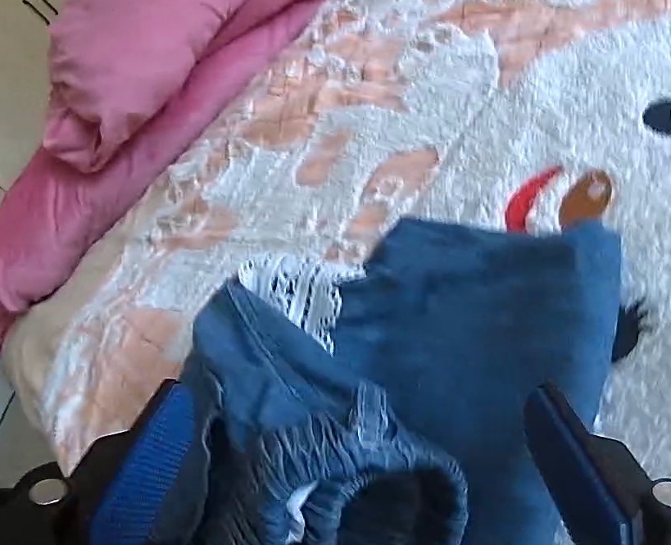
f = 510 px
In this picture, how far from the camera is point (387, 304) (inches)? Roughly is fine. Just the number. 8
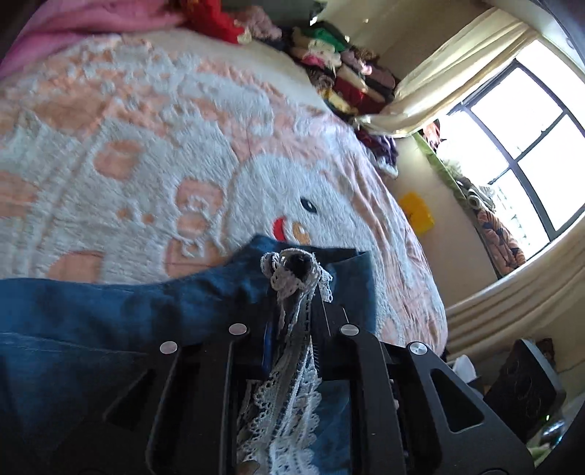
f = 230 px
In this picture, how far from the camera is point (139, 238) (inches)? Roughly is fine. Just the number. 5
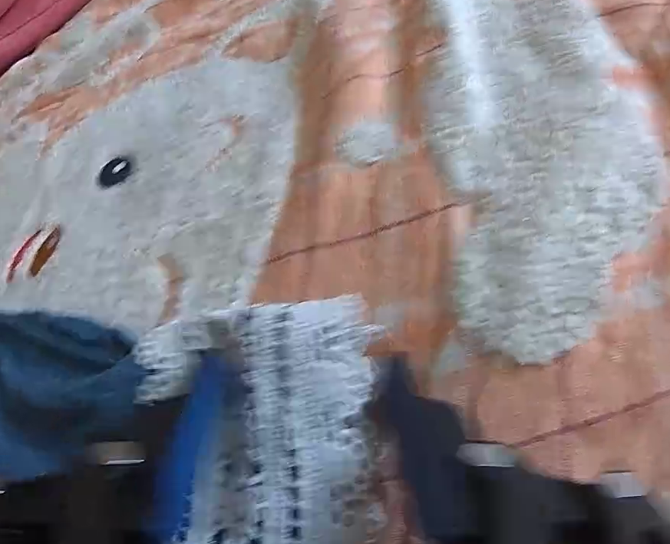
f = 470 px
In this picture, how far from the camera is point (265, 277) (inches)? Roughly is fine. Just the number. 6
